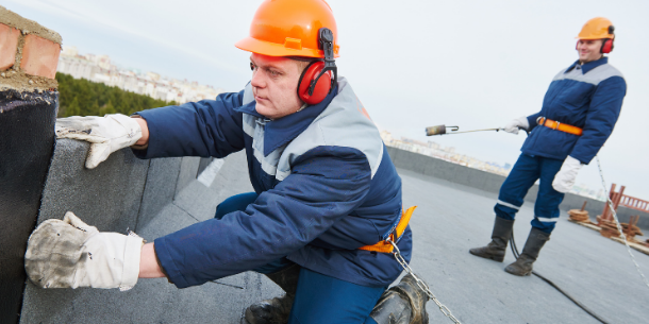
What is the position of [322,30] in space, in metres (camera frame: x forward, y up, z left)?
(1.46, 0.48, 0.01)

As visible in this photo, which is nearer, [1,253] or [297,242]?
[1,253]

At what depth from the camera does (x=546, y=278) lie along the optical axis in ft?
11.4

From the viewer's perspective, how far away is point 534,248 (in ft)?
11.5

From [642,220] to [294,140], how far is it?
41.6ft

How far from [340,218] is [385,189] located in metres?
0.27

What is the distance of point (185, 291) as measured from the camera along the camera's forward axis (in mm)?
1938

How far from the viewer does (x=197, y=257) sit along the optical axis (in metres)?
1.18

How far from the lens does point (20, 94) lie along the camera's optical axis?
99cm

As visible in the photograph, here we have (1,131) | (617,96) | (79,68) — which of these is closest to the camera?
(1,131)

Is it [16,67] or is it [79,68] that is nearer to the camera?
[16,67]

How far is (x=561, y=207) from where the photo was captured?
1071 centimetres

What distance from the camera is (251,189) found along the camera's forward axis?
432 centimetres

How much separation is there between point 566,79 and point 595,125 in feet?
1.72

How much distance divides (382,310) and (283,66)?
1059 millimetres

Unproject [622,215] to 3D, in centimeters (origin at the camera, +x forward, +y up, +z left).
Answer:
(1085, -145, -811)

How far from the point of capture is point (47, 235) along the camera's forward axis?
3.68 ft

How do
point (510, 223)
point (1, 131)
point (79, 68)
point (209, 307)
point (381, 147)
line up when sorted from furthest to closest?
point (79, 68) > point (510, 223) > point (209, 307) > point (381, 147) > point (1, 131)

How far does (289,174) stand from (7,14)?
0.87m

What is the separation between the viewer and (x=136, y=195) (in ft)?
6.54

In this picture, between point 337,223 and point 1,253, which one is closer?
point 1,253

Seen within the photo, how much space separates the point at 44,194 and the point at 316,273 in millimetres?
993

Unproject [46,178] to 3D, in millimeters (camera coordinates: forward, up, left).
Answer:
(1127, -48, 785)
